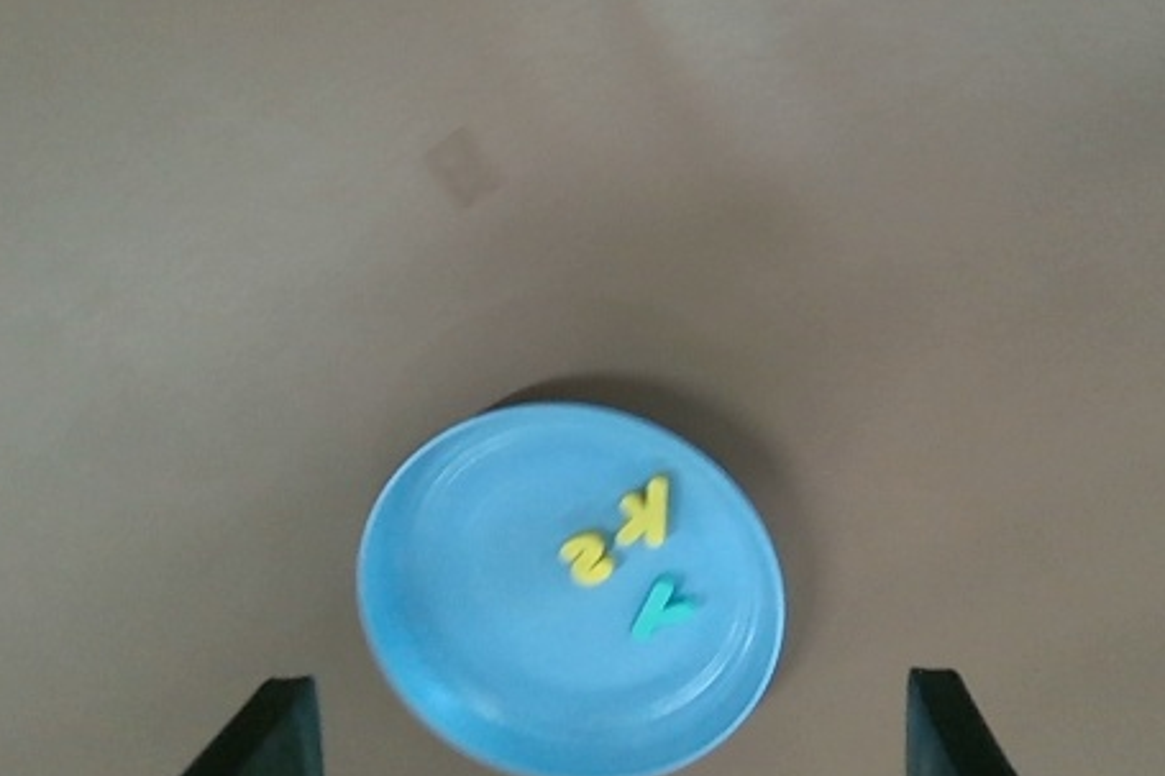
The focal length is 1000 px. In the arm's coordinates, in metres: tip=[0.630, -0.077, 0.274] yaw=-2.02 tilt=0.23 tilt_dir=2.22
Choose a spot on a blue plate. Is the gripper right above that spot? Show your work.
Blue plate: pixel (574, 605)
Going straight down, the gripper lands at: (724, 275)
Offset right in the image ≈ -0.072 m
Offset up in the image ≈ -0.162 m
Image right, in the arm's axes = (cos(yaw), sin(yaw)) = (cos(-2.02), sin(-2.02)) = (-0.434, -0.901)
Image up, in the arm's axes = (-sin(yaw), cos(yaw)) = (0.901, -0.434)
Move = offset right · image right + offset up · image up = -0.072 · (-0.434, -0.901) + (-0.162) · (0.901, -0.434) = (-0.115, 0.135) m
Goal = tip + move = (0.630, -0.077) + (-0.115, 0.135) = (0.515, 0.058) m
Length of the move = √((-0.115)² + 0.135²) = 0.177 m
Lined up (within 0.02 m)? 0.177 ≥ 0.02, so no
